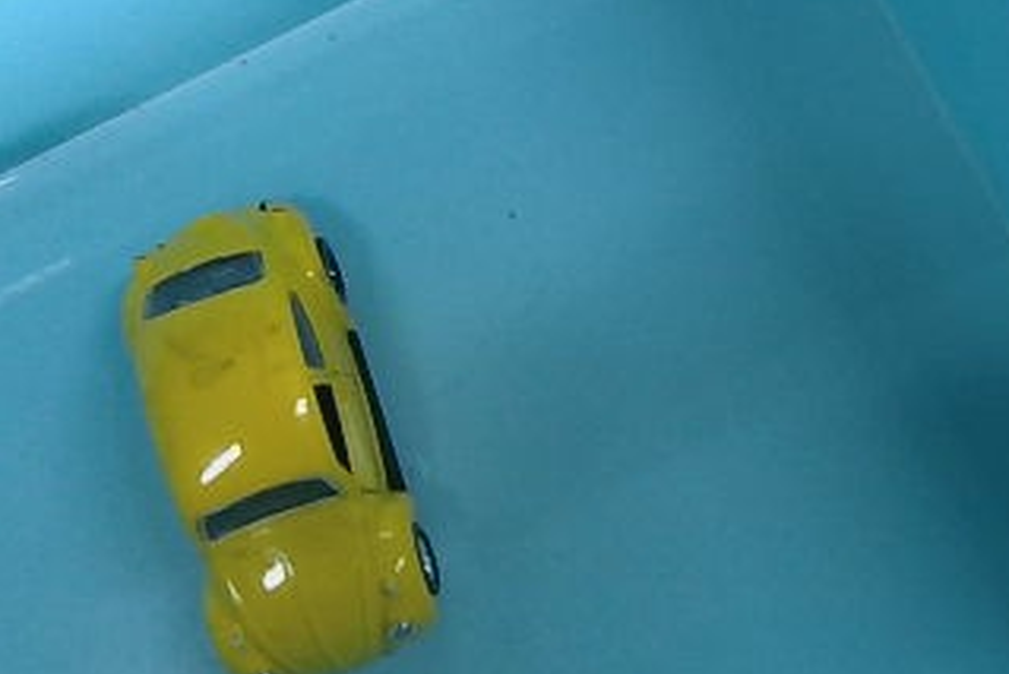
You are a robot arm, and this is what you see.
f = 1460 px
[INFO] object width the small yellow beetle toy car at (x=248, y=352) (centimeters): 4.9
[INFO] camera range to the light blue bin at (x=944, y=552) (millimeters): 356
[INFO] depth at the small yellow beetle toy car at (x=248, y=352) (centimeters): 33.0
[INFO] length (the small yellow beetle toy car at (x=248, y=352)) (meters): 0.110
